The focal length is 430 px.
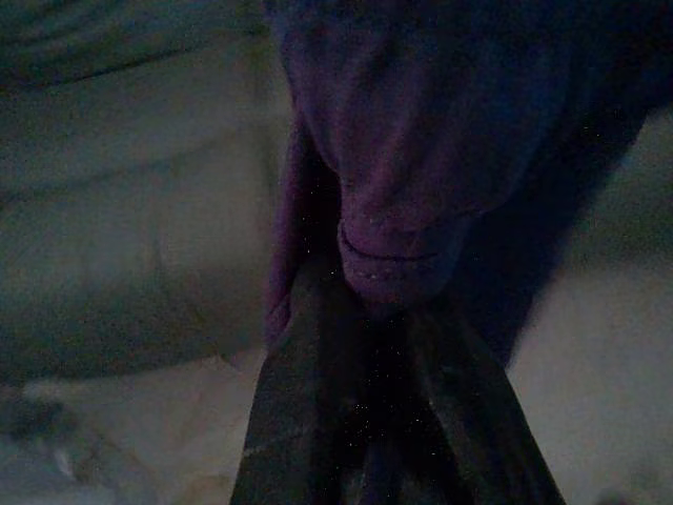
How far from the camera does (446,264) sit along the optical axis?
66mm

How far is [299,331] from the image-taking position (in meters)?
0.064

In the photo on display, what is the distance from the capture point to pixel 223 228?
0.454m

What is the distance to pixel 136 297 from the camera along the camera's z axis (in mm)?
467

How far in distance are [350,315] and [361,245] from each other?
11mm

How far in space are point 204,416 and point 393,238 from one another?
2.749 ft

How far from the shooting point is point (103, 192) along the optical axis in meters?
0.518

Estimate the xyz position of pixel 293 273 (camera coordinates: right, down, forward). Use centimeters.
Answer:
(-1.0, 0.4, 8.4)

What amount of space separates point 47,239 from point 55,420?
1.814 ft

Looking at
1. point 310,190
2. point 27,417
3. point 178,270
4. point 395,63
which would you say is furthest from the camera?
point 27,417

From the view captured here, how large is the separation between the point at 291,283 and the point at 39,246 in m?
0.516

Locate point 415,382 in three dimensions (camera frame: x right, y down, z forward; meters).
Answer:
(0.010, 0.019, 0.061)

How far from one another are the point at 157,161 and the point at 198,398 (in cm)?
48.3

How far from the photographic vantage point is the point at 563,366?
703 mm

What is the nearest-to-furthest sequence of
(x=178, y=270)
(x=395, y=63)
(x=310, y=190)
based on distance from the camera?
(x=395, y=63) → (x=310, y=190) → (x=178, y=270)

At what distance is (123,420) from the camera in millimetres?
817

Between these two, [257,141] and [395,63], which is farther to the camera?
[257,141]

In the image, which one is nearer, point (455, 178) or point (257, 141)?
point (455, 178)

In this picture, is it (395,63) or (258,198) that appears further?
(258,198)

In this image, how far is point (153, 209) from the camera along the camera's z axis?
48.0 centimetres

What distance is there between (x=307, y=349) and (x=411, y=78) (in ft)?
0.127

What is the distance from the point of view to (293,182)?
79 mm

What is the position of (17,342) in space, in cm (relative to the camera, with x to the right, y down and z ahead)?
(-38.1, 10.7, 49.0)
